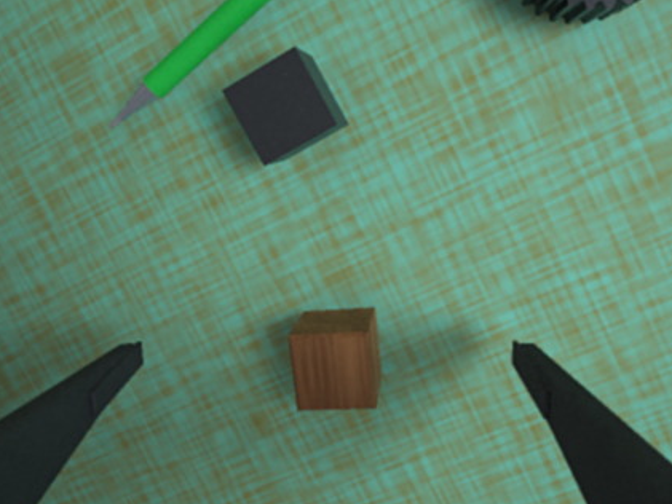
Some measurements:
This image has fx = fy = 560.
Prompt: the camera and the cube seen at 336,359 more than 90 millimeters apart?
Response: yep

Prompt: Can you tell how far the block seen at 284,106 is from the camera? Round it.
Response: 15 centimeters

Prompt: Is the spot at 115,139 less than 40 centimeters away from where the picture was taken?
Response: yep

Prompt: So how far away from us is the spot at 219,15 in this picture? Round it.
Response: 17 centimeters

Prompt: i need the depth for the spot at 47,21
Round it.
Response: 18 centimeters

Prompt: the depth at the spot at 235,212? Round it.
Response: 19 centimeters

